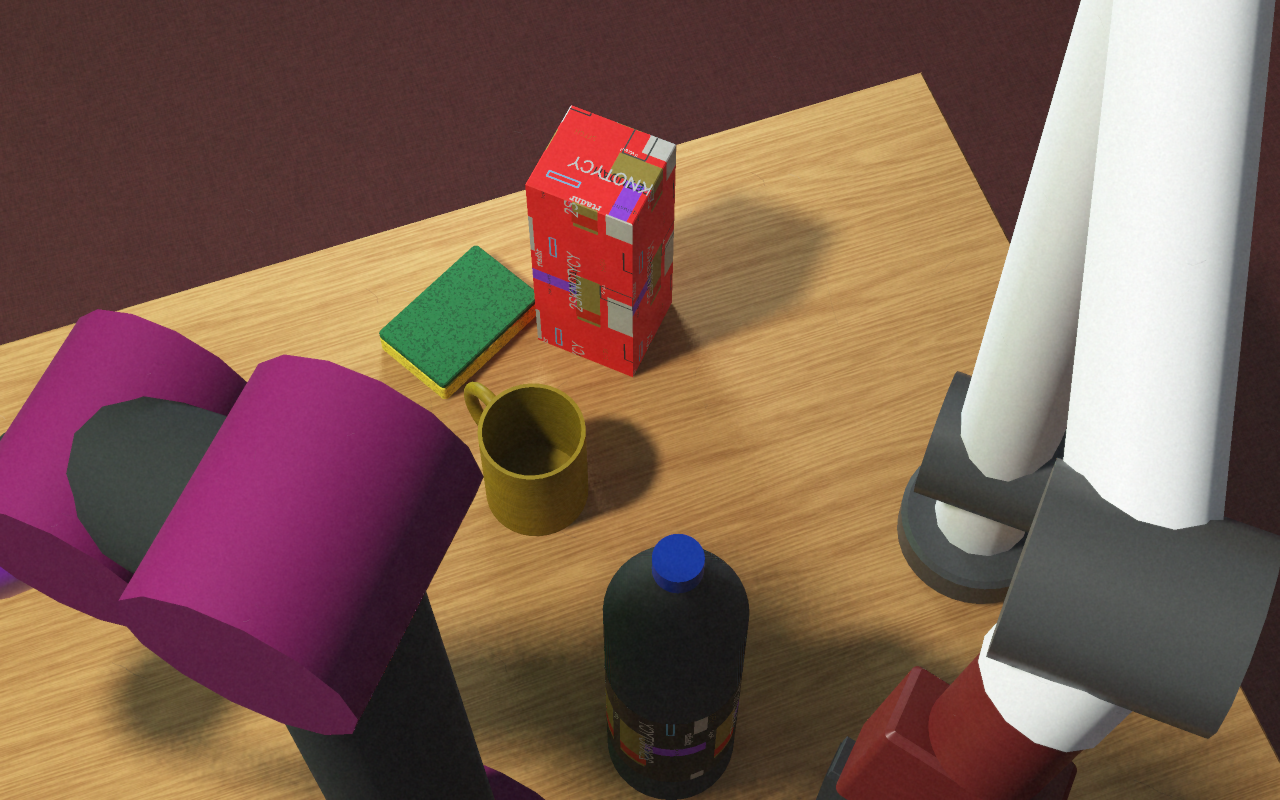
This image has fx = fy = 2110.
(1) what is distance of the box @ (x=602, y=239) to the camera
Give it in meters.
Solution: 1.45 m, roughly.
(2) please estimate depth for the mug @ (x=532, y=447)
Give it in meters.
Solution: Estimated at 1.57 m.
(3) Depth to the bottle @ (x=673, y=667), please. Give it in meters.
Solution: Around 1.24 m.
